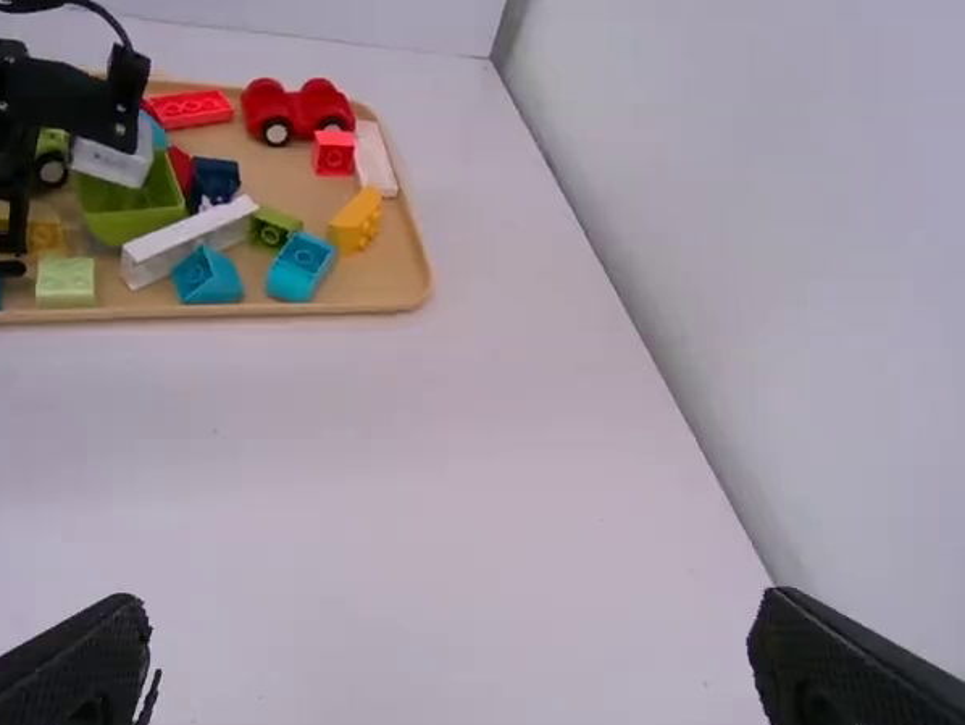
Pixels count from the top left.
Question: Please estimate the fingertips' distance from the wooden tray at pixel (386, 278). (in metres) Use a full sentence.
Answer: The gap between the jaw tips and the wooden tray at pixel (386, 278) is about 0.427 m.

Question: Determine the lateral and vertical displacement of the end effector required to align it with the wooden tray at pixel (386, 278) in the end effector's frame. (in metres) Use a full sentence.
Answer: The sideways and vertical offset from the gripper's axis to the wooden tray at pixel (386, 278) is 0.053 m to the left and 0.063 m down.

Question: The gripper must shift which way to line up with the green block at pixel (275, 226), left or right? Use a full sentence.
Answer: To bring the tool in line with the green block at pixel (275, 226), nudge it left.

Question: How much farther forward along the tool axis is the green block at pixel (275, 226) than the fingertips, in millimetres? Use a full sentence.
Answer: Counting only the direction the gripper points, the green block at pixel (275, 226) is ahead of the jaw tips by 401 mm.

